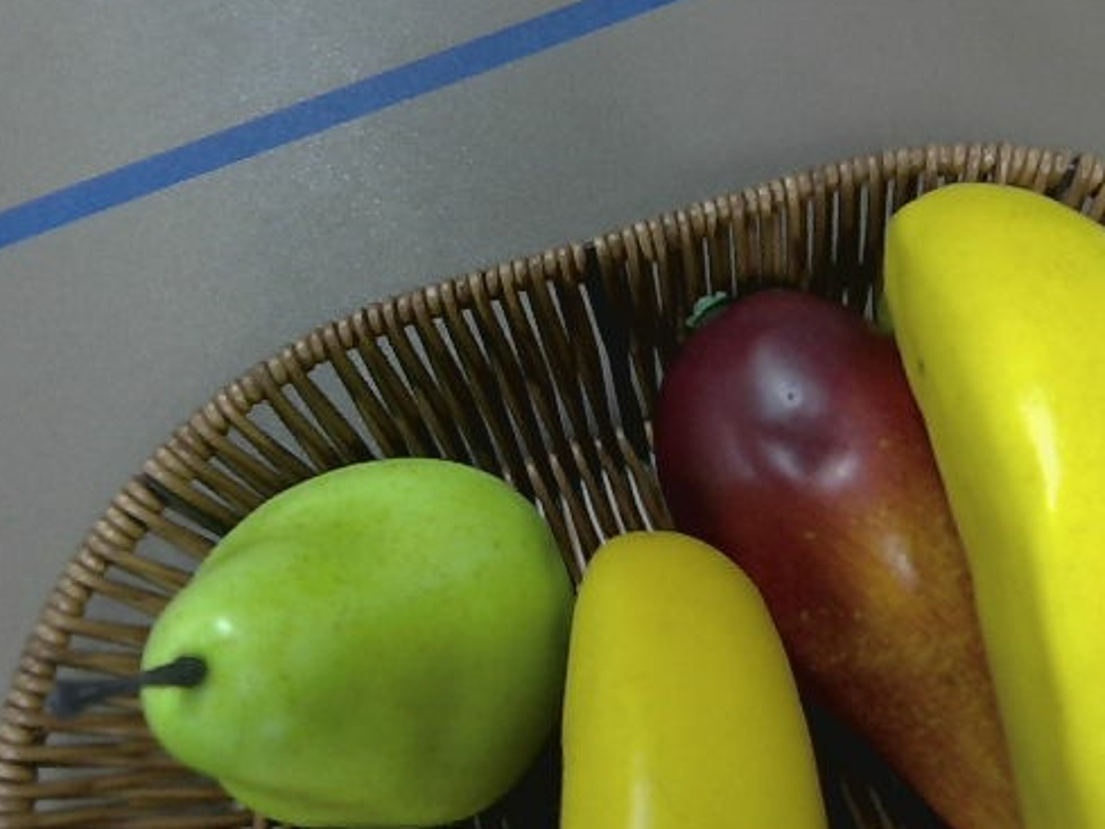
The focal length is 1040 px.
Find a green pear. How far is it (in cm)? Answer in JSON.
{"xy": [362, 633], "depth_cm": 16.7}
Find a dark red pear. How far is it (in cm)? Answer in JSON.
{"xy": [825, 495], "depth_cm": 18.4}
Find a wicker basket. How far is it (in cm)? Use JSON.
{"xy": [441, 358], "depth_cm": 22.6}
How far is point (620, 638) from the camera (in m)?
0.160
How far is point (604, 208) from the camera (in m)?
0.271
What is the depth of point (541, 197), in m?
0.273
